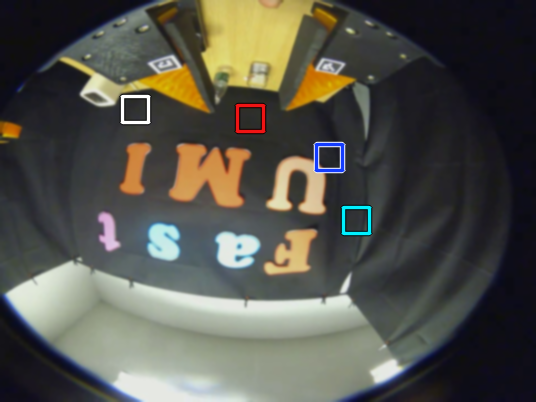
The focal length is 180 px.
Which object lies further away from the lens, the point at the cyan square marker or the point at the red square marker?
point at the cyan square marker
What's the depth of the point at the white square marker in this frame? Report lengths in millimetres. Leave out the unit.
653
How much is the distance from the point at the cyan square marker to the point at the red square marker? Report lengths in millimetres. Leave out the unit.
906
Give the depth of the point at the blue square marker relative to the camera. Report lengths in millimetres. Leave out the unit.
941
